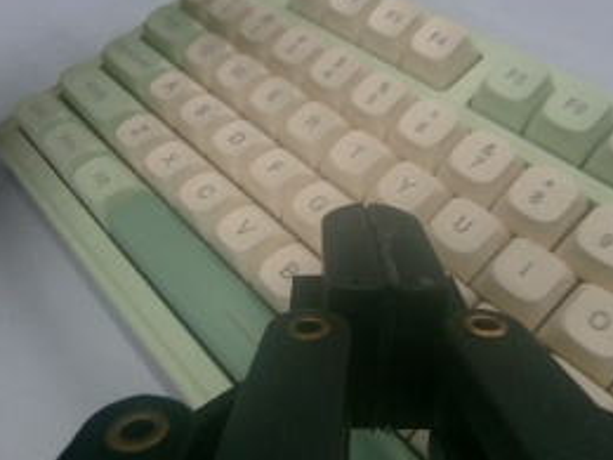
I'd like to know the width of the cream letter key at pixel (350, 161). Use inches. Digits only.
0.7
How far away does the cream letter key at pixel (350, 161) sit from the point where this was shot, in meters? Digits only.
0.142
